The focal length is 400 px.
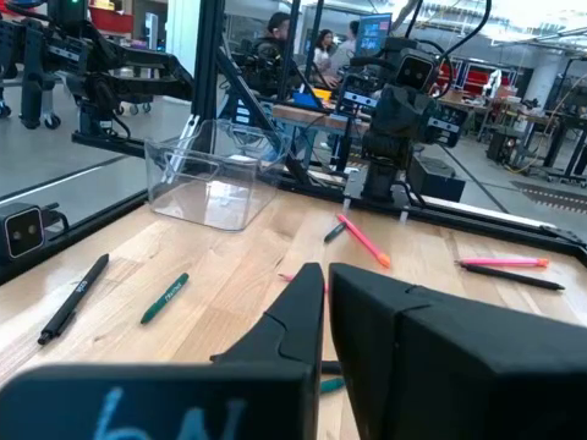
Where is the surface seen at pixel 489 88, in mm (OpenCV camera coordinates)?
(2221, -1488, 4486)

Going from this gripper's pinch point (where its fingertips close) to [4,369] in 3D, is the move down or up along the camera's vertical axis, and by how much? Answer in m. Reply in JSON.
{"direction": "down", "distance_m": 0.091}

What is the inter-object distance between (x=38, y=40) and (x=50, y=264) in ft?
1.367

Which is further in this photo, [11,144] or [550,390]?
[11,144]

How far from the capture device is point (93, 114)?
0.811 m

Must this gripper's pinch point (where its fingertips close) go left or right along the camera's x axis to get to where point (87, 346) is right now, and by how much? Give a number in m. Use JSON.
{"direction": "left", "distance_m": 0.177}

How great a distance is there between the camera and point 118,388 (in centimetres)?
3.4

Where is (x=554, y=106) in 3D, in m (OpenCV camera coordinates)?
(2.951, -1.278, 4.472)

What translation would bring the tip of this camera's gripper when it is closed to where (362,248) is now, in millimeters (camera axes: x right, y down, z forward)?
(93, 24, 481)

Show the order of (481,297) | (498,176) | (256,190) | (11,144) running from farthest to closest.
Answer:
1. (498,176)
2. (11,144)
3. (256,190)
4. (481,297)

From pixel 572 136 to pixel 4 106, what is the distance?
6.101 meters

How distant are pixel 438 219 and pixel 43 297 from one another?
63.5 cm

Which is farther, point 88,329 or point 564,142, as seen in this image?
point 564,142

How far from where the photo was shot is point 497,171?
4554 mm

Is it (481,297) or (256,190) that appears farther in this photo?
(256,190)

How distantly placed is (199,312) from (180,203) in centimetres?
22.5

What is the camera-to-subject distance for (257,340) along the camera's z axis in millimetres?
66

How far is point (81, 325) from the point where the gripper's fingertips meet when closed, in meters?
0.310

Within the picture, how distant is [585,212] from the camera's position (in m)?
3.698

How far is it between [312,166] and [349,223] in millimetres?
316

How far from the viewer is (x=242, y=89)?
73.9cm

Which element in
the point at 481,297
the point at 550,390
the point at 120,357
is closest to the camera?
the point at 550,390

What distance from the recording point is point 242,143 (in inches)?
30.67

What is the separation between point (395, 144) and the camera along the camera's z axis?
0.705 metres

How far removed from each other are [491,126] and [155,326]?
16.721 feet

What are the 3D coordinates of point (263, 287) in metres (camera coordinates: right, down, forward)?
(-0.034, 0.076, 0.445)

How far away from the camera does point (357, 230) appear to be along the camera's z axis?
2.109 feet
